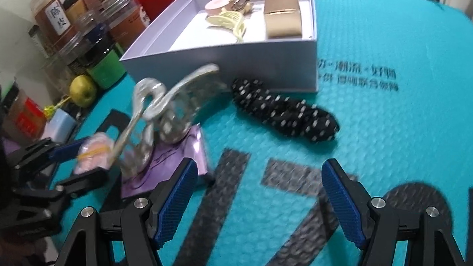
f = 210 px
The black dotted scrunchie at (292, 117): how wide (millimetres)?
26mm or so.
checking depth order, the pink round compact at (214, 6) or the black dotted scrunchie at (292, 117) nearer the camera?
The black dotted scrunchie.
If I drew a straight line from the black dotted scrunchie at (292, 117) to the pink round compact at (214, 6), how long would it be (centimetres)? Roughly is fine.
About 26cm.
